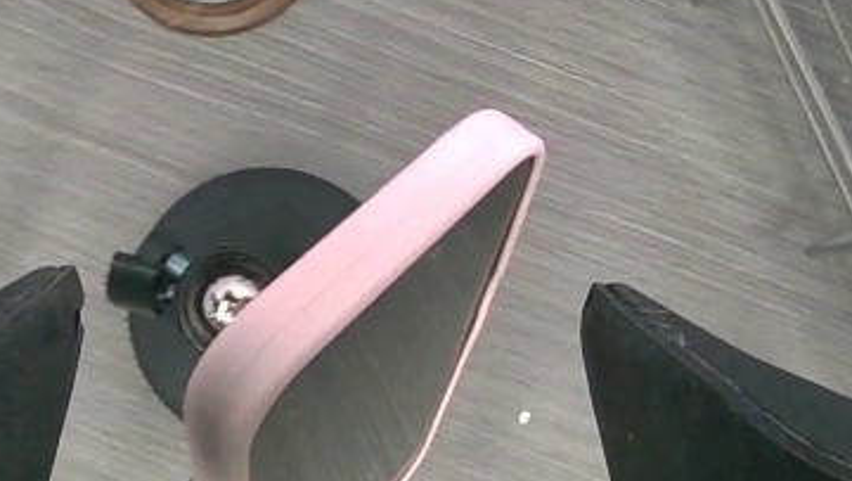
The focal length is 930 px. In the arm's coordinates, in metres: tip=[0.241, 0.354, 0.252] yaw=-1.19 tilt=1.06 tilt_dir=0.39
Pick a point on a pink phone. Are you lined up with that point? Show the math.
Pink phone: pixel (318, 399)
Going straight down, the gripper lands at: (326, 307)
Error right in the picture ~ -0.001 m
Error up in the picture ~ -0.014 m
Picture right, in the arm's axes = (cos(yaw), sin(yaw)) = (cos(-1.19), sin(-1.19)) = (0.372, -0.928)
Picture up, in the arm's axes = (-sin(yaw), cos(yaw)) = (0.928, 0.372)
Move = error right * picture right + error up * picture up = -0.001 * (0.372, -0.928) + (-0.014) * (0.928, 0.372) = (-0.013, -0.004) m
Goal = tip + move = (0.241, 0.354) + (-0.013, -0.004) = (0.228, 0.350) m
Distance to move = sqrt((-0.013)**2 + (-0.004)**2) = 0.014 m
Lined up (within 0.02 m)? 0.014 < 0.02, so yes
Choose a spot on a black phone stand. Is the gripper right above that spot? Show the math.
Black phone stand: pixel (242, 226)
Going straight down, the gripper lands at: (326, 307)
Error right in the picture ~ -0.039 m
Error up in the picture ~ 0.046 m
Picture right, in the arm's axes = (cos(yaw), sin(yaw)) = (cos(-1.19), sin(-1.19)) = (0.372, -0.928)
Picture up, in the arm's axes = (-sin(yaw), cos(yaw)) = (0.928, 0.372)
Move = error right * picture right + error up * picture up = -0.039 * (0.372, -0.928) + 0.046 * (0.928, 0.372) = (0.028, 0.053) m
Goal = tip + move = (0.241, 0.354) + (0.028, 0.053) = (0.269, 0.407) m
Distance to move = sqrt(0.028**2 + 0.053**2) = 0.060 m
Lined up (within 0.02 m)? 0.060 >= 0.02, so no
